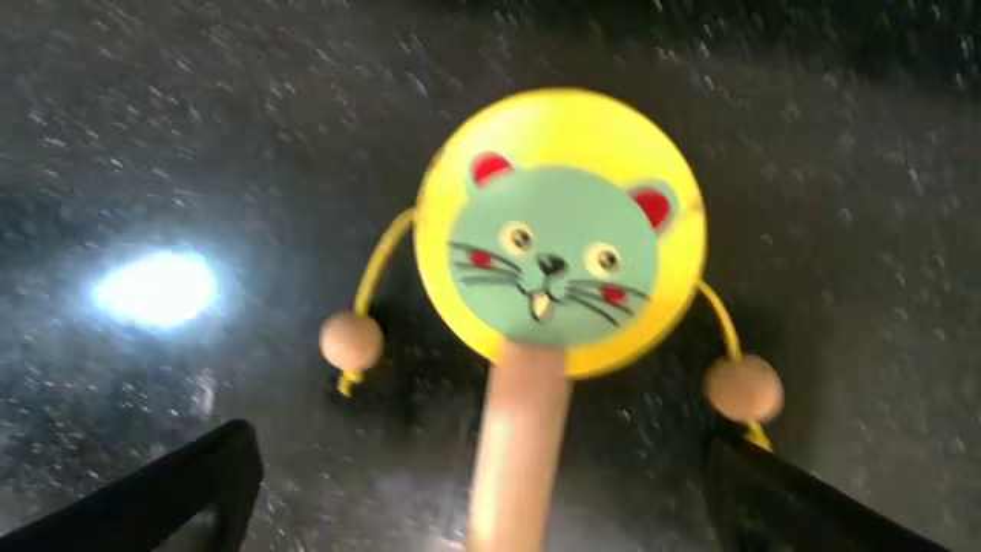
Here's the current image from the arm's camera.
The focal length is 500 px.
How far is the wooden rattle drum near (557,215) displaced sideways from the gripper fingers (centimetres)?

Maybe 1.1 cm right.

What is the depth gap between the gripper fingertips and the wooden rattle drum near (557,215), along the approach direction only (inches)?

About 0.3 in along the axis.

